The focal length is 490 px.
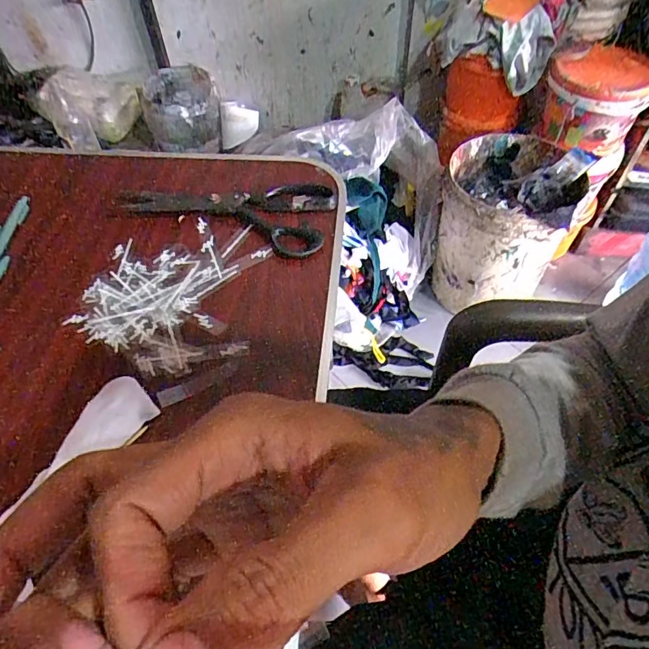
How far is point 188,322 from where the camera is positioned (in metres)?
0.46

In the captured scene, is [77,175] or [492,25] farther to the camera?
[492,25]

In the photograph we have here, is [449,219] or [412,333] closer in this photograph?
[449,219]

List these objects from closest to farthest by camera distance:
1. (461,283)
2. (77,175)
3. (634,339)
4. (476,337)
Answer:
1. (634,339)
2. (476,337)
3. (77,175)
4. (461,283)

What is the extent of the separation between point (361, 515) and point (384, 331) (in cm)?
110.9

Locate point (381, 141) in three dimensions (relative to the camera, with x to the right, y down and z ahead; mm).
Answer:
(120, -385, 1031)

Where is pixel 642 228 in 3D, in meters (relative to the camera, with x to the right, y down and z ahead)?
(0.797, -0.241, 1.229)

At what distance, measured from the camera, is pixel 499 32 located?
101.2 cm

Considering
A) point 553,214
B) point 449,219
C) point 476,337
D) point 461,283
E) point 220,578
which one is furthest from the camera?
point 461,283

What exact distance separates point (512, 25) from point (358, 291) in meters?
0.63

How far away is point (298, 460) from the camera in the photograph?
0.14 m

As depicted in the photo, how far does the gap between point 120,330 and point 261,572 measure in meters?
0.39

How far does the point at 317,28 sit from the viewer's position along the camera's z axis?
4.446 ft

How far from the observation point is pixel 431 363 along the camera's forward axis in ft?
4.03

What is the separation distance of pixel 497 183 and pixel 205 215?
0.75 metres

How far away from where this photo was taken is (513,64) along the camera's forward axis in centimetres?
101.5

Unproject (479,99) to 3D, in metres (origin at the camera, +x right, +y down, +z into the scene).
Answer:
(0.353, -0.511, 1.112)

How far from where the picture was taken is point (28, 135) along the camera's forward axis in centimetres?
131.0

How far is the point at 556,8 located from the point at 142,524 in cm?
122.6

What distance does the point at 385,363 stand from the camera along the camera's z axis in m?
1.20

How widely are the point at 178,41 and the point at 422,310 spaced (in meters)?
0.97

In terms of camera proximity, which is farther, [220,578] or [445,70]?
[445,70]

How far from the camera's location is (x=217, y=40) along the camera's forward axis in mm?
1277
